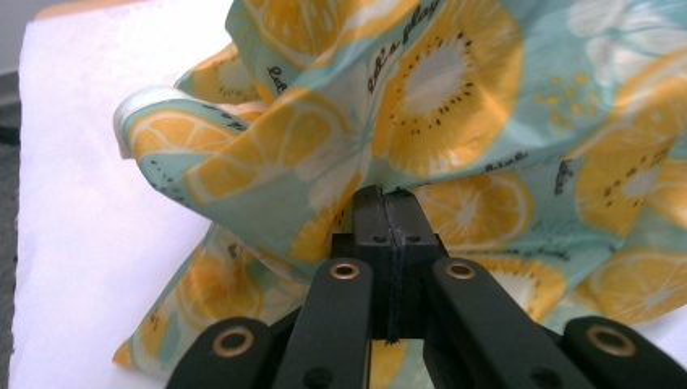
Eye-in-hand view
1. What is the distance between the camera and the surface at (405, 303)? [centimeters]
8
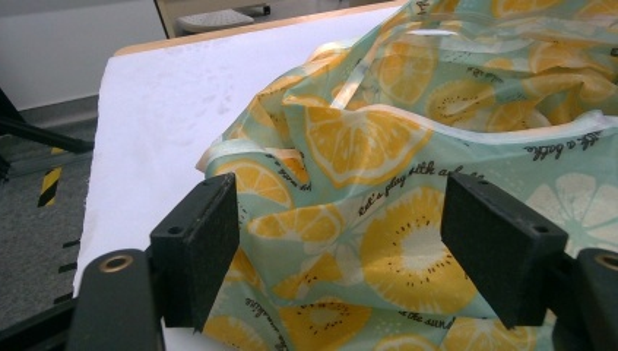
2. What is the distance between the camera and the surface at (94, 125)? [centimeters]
129
